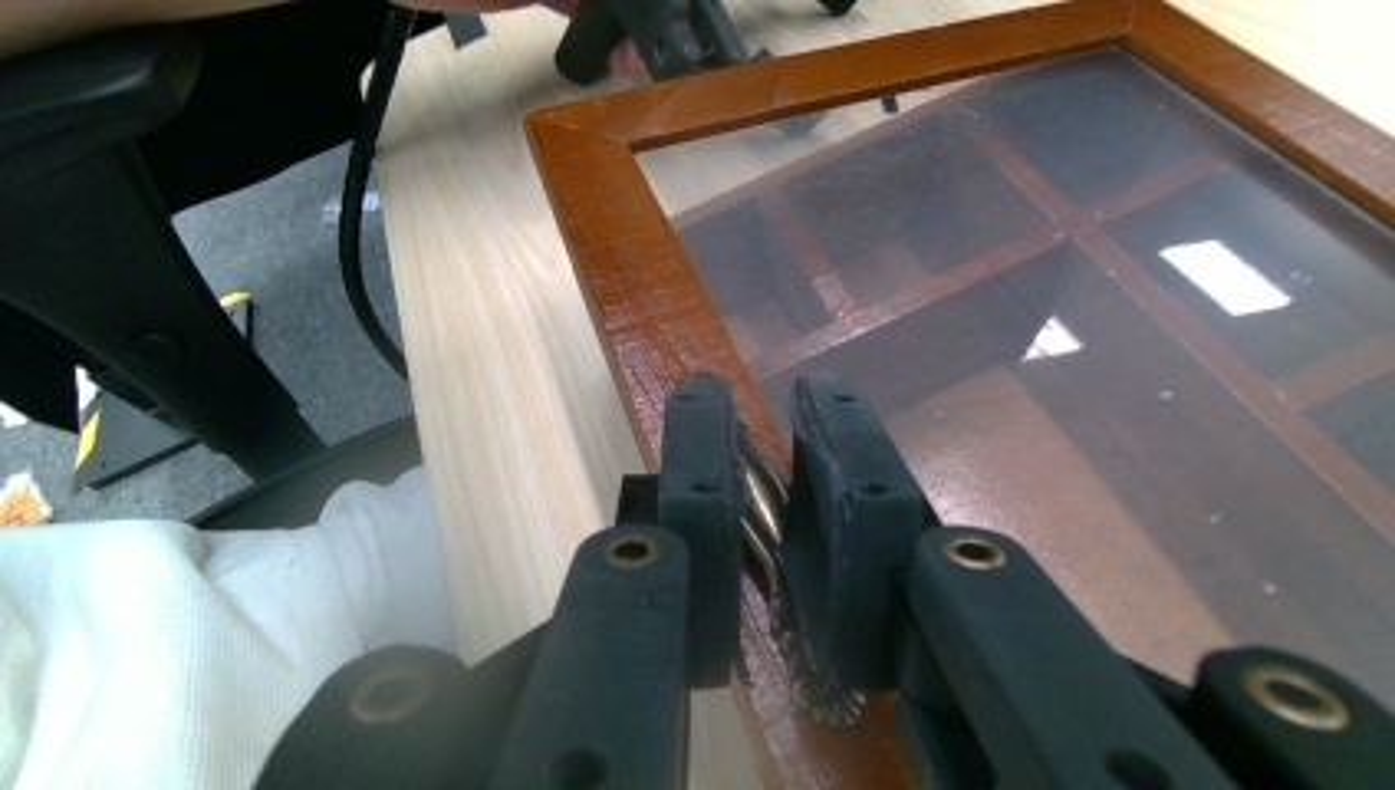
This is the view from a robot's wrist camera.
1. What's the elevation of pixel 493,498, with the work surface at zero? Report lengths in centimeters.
0.0 centimeters
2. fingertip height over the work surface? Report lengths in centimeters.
10.5 centimeters
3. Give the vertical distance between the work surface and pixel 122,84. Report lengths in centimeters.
10.2 centimeters
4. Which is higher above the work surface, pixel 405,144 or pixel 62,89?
pixel 62,89
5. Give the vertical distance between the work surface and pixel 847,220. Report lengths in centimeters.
4.2 centimeters
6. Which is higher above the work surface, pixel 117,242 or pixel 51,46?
pixel 51,46
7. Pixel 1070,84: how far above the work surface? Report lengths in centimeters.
1.8 centimeters
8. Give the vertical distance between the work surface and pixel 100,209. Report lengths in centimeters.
5.5 centimeters
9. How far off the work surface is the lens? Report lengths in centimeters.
20.2 centimeters
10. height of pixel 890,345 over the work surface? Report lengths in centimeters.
4.0 centimeters
